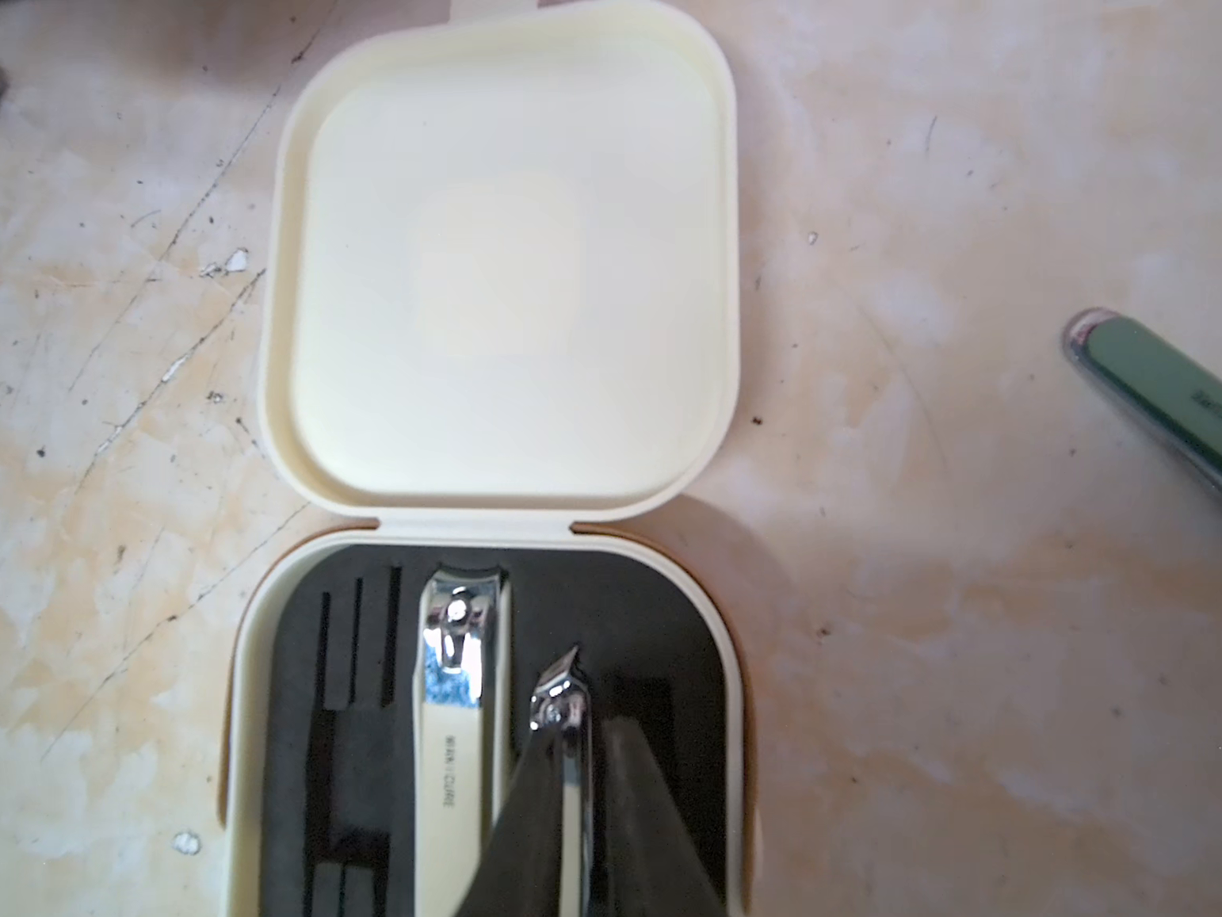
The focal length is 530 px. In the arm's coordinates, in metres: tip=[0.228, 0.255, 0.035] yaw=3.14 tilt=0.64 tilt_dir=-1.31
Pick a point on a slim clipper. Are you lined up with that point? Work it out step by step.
Slim clipper: pixel (563, 724)
Spot straight below the gripper: (590, 747)
Offset right in the image ≈ -0.005 m
Offset up in the image ≈ 0.005 m
Image right, in the arm's axes = (cos(yaw), sin(yaw)) = (cos(3.14), sin(3.14)) = (-1.000, 0.002)
Image up, in the arm's axes = (-sin(yaw), cos(yaw)) = (-0.002, -1.000)
Move = offset right × image right + offset up × image up = -0.005 × (-1.000, 0.002) + 0.005 × (-0.002, -1.000) = (0.005, -0.005) m
Target = tip + move = (0.228, 0.255) + (0.005, -0.005) = (0.233, 0.250) m
Length of the move = √(0.005² + (-0.005)²) = 0.007 m
Lined up (within 0.02 m)? 0.007 < 0.02, so yes
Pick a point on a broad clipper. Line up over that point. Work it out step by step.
Broad clipper: pixel (458, 701)
Spot straight below the gripper: (590, 747)
Offset right in the image ≈ -0.026 m
Offset up in the image ≈ 0.009 m
Image right, in the arm's axes = (cos(yaw), sin(yaw)) = (cos(3.14), sin(3.14)) = (-1.000, 0.002)
Image up, in the arm's axes = (-sin(yaw), cos(yaw)) = (-0.002, -1.000)
Move = offset right × image right + offset up × image up = -0.026 × (-1.000, 0.002) + 0.009 × (-0.002, -1.000) = (0.026, -0.009) m
Target = tip + move = (0.228, 0.255) + (0.026, -0.009) = (0.254, 0.246) m
Length of the move = √(0.026² + (-0.009)²) = 0.028 m
Lined up before the move (within 0.02 m)? 0.028 ≥ 0.02, so no
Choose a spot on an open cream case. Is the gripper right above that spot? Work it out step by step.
Open cream case: pixel (504, 262)
Spot straight below the gripper: (590, 747)
Offset right in the image ≈ -0.023 m
Offset up in the image ≈ 0.105 m
Image right, in the arm's axes = (cos(yaw), sin(yaw)) = (cos(3.14), sin(3.14)) = (-1.000, 0.002)
Image up, in the arm's axes = (-sin(yaw), cos(yaw)) = (-0.002, -1.000)
Move = offset right × image right + offset up × image up = -0.023 × (-1.000, 0.002) + 0.105 × (-0.002, -1.000) = (0.023, -0.105) m
Target = tip + move = (0.228, 0.255) + (0.023, -0.105) = (0.251, 0.150) m
Length of the move = √(0.023² + (-0.105)²) = 0.107 m
Lined up (within 0.02 m)? 0.107 ≥ 0.02, so no
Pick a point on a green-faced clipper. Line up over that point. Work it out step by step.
Green-faced clipper: pixel (1204, 437)
Spot straight below the gripper: (590, 747)
Offset right in the image ≈ 0.116 m
Offset up in the image ≈ 0.057 m
Image right, in the arm's axes = (cos(yaw), sin(yaw)) = (cos(3.14), sin(3.14)) = (-1.000, 0.002)
Image up, in the arm's axes = (-sin(yaw), cos(yaw)) = (-0.002, -1.000)
Move = offset right × image right + offset up × image up = 0.116 × (-1.000, 0.002) + 0.057 × (-0.002, -1.000) = (-0.116, -0.057) m
Target = tip + move = (0.228, 0.255) + (-0.116, -0.057) = (0.112, 0.198) m
Length of the move = √((-0.116)² + (-0.057)²) = 0.129 m
Lined up before the move (within 0.02 m)? 0.129 ≥ 0.02, so no
